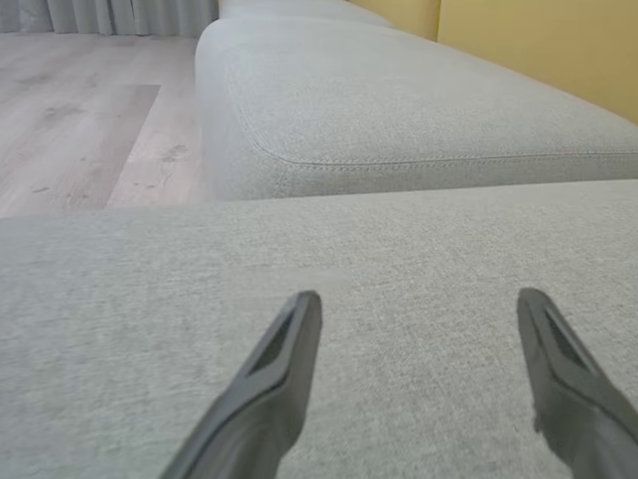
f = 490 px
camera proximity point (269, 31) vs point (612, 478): point (612, 478)
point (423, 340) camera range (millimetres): 163
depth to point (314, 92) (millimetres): 608
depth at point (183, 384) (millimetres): 152
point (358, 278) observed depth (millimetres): 201
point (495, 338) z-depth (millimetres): 162
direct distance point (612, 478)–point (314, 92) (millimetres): 588
